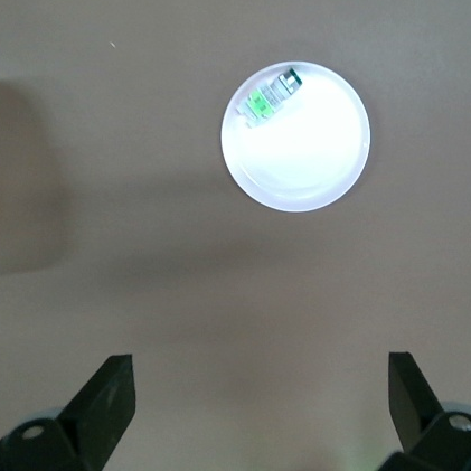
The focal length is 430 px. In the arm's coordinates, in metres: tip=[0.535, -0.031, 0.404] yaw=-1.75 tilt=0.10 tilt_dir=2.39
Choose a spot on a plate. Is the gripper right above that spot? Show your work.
Plate: pixel (295, 162)
Where the gripper would land: (295, 188)
Offset right in the picture ≈ 0.001 m
Offset up in the picture ≈ 0.033 m
Picture right, in the arm's axes = (cos(yaw), sin(yaw)) = (cos(-1.75), sin(-1.75)) = (-0.178, -0.984)
Picture up, in the arm's axes = (-sin(yaw), cos(yaw)) = (0.984, -0.178)
Move = offset right × picture right + offset up × picture up = 0.001 × (-0.178, -0.984) + 0.033 × (0.984, -0.178) = (0.032, -0.007) m
Target = tip + move = (0.535, -0.031) + (0.032, -0.007) = (0.567, -0.038) m
Distance to move = √(0.032² + (-0.007)²) = 0.033 m
Lined up (within 0.02 m)? 0.033 ≥ 0.02, so no
